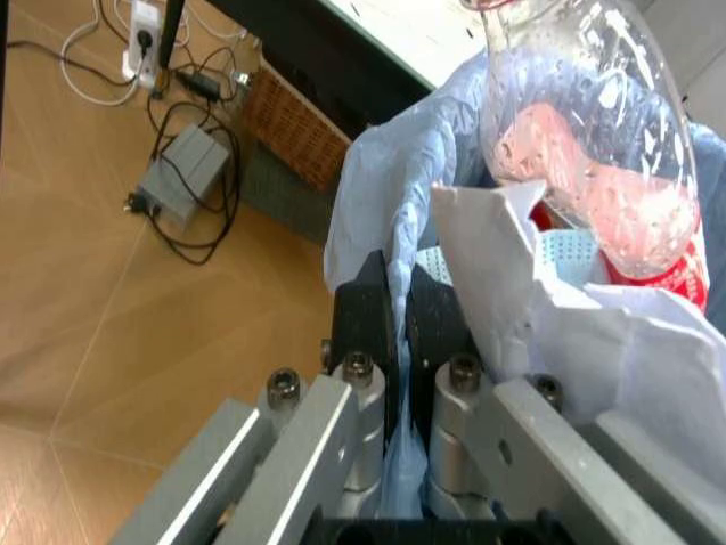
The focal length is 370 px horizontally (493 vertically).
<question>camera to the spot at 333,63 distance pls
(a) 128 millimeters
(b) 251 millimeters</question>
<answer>b</answer>
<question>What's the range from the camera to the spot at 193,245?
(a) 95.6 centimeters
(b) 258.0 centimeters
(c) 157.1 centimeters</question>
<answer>a</answer>
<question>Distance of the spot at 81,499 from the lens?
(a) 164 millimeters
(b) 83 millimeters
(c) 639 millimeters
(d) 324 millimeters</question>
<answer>c</answer>
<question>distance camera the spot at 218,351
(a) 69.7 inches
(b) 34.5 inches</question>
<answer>b</answer>
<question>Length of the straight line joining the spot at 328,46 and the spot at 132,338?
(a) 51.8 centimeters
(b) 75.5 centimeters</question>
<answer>b</answer>
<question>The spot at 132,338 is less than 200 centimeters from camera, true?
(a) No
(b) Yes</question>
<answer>b</answer>
